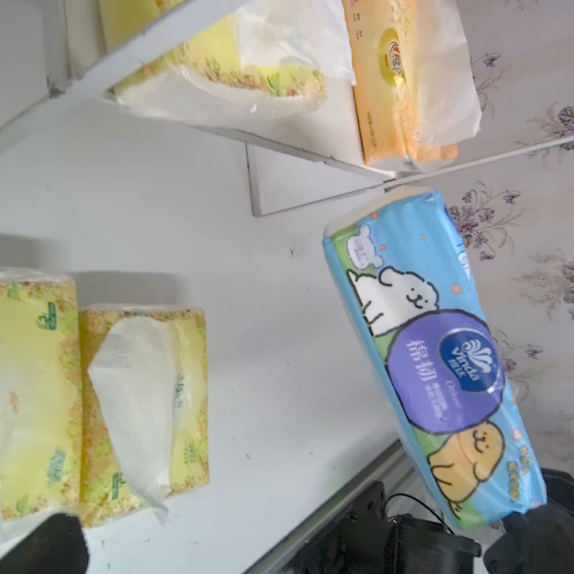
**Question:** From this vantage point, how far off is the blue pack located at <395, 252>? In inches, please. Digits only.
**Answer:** 7.9

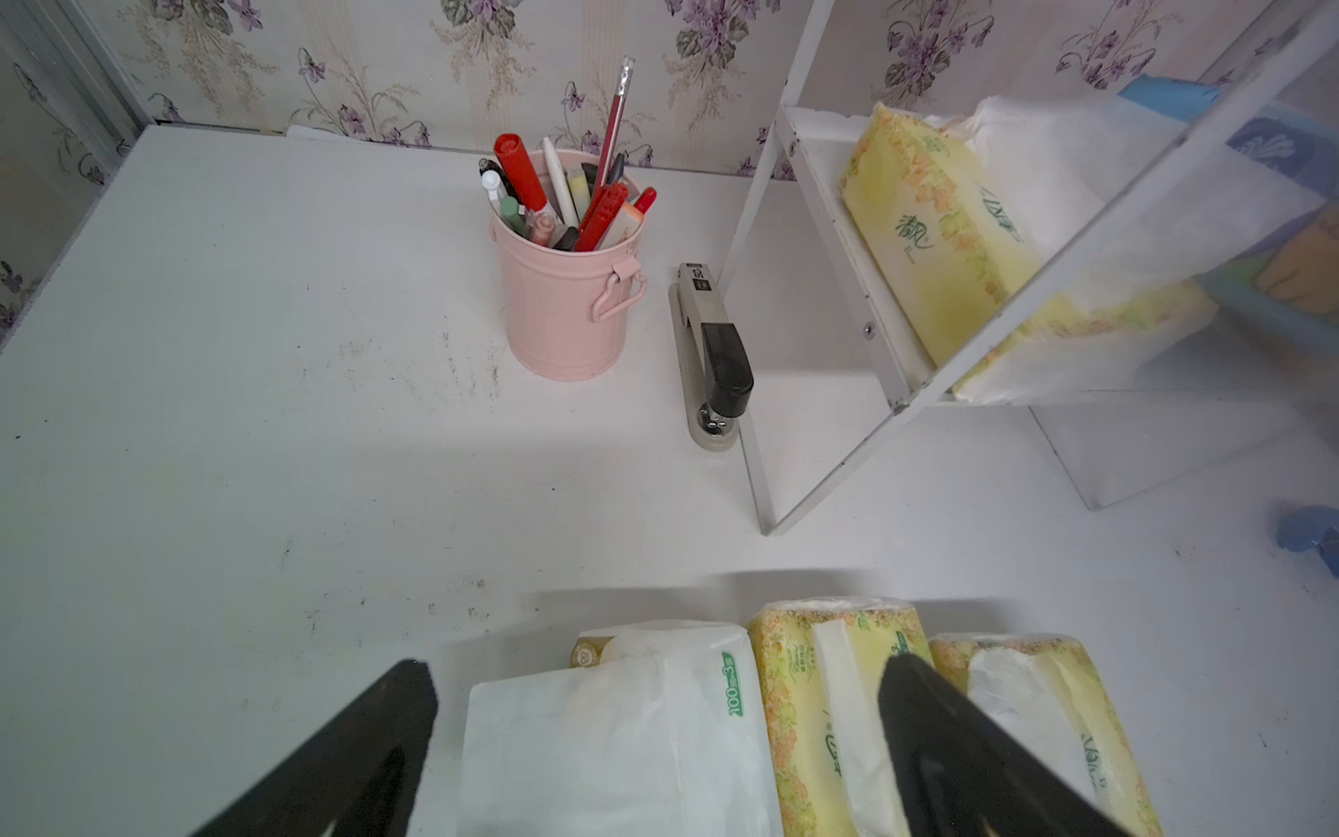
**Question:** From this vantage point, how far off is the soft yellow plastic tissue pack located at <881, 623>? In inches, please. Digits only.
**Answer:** 10.2

